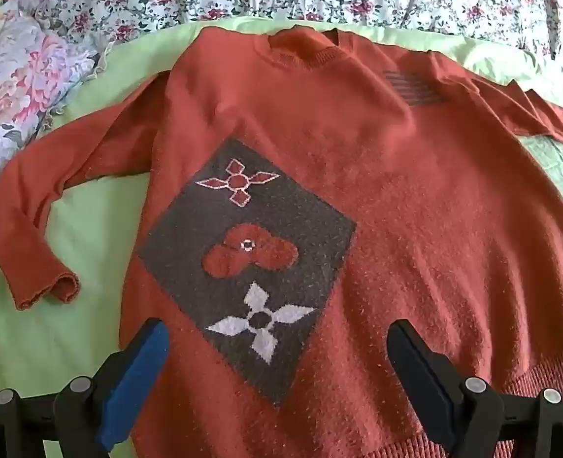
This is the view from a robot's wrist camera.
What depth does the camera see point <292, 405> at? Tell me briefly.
The camera depth at point <292, 405> is 5.9 in.
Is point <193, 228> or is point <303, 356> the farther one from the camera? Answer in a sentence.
Comparing point <193, 228> with point <303, 356>, the object at greater depth is point <193, 228>.
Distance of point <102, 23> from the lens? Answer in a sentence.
The distance between the camera and point <102, 23> comes out to 15.0 in.
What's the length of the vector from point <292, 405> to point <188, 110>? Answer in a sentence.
The real-world distance between point <292, 405> and point <188, 110> is approximately 11.3 in.
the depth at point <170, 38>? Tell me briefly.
The distance from the camera to point <170, 38> is 16.3 in.
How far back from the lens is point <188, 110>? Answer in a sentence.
Relative to the camera, point <188, 110> sits at a depth of 11.6 in.
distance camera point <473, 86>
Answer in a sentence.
The distance between the camera and point <473, 86> comes out to 14.4 in.
